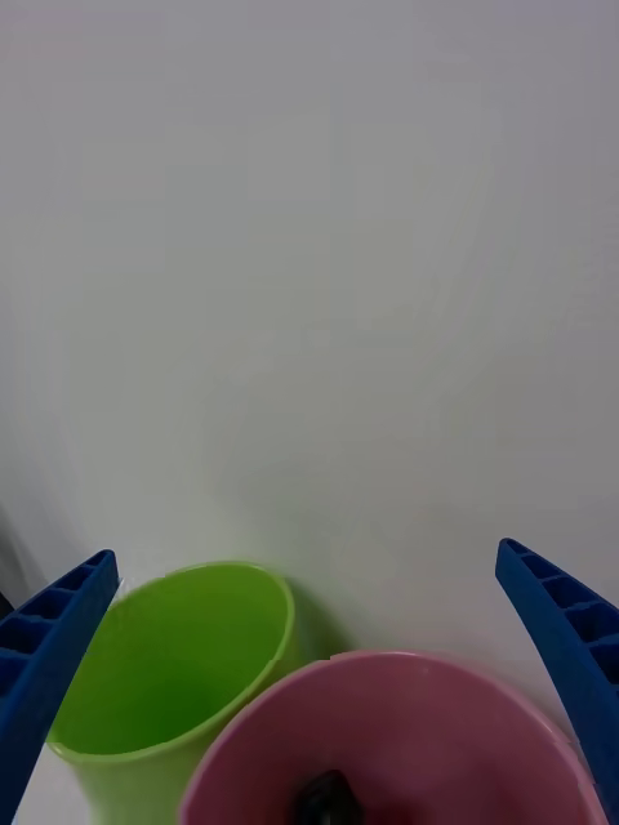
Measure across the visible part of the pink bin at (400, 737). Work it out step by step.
Actual span ≈ 15.6 cm
Edges: (218, 738), (565, 738)
Span in the image = 565 − 218 = 347 px
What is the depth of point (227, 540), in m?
0.413
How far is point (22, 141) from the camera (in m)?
0.415
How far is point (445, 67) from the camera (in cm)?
17.0
